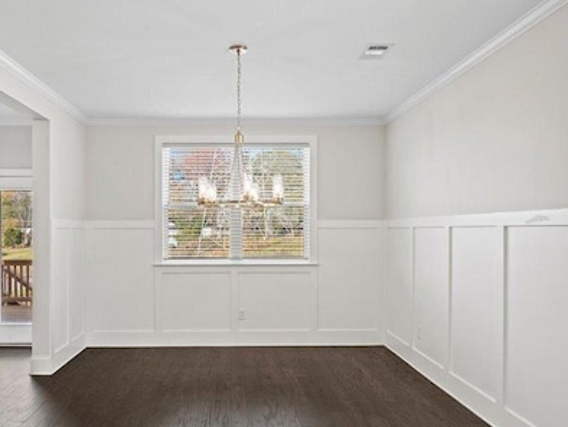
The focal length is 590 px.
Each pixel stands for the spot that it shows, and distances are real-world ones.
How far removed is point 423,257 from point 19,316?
4.63 meters

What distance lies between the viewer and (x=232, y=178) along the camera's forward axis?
686 cm

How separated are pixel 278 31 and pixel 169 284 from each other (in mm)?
3745

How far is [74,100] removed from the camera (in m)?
5.71

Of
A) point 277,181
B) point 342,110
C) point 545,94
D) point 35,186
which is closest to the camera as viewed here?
point 545,94

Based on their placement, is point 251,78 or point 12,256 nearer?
point 251,78

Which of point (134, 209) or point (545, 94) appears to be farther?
point (134, 209)

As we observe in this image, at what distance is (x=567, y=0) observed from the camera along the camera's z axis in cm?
330

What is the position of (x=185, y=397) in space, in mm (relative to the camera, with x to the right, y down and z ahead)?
(-802, 1490, 4698)

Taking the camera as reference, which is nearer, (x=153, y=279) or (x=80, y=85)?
(x=80, y=85)

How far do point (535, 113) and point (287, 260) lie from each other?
12.3ft

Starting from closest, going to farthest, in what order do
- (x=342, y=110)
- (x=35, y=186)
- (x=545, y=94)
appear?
1. (x=545, y=94)
2. (x=35, y=186)
3. (x=342, y=110)

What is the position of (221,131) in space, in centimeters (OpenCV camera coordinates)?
(-74, -95, 686)

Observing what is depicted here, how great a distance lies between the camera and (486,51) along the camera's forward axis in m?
4.25

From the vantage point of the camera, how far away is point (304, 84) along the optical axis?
522 centimetres

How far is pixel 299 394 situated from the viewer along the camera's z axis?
4842mm

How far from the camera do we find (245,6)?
3.39m

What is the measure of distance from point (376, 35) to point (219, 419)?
2858 millimetres

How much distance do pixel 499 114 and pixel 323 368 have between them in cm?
293

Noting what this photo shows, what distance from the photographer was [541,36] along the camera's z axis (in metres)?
3.59

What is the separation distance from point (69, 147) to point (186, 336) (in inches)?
97.2

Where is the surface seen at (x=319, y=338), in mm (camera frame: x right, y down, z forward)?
(403, 1448, 6838)

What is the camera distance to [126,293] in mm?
6676
